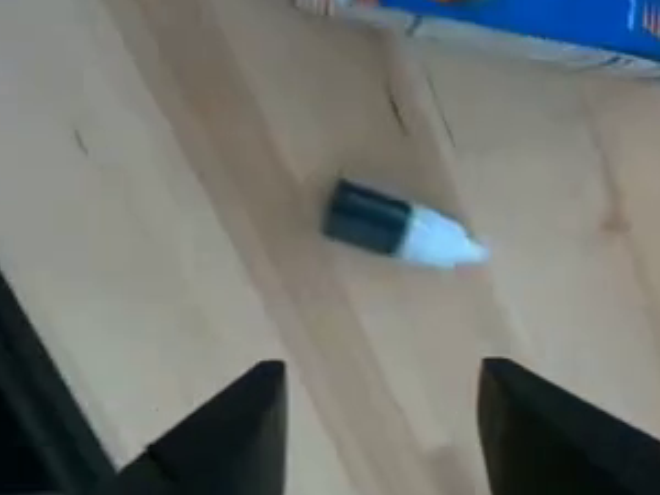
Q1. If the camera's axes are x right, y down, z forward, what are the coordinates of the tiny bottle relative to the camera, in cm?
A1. (2.0, -1.4, 20.7)

